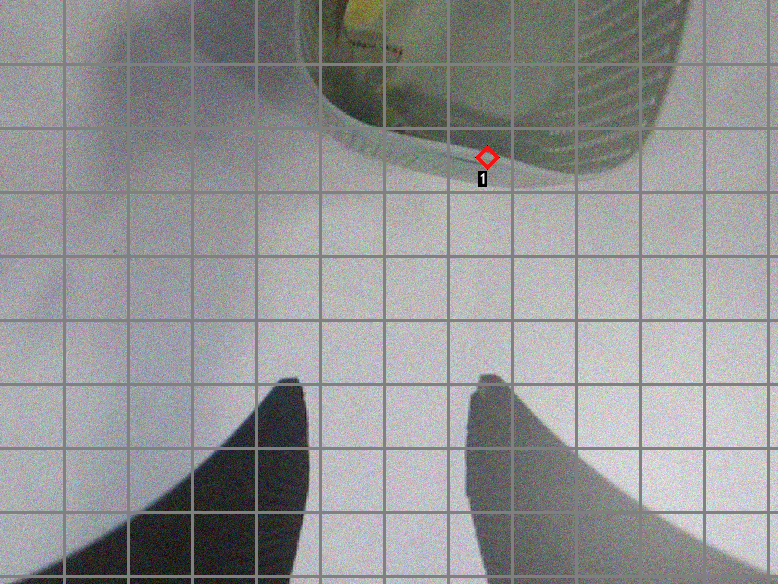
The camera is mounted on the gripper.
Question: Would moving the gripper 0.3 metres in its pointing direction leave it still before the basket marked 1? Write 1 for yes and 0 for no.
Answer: 0

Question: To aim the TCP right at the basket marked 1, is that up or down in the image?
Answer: up

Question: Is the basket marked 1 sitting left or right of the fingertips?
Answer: right

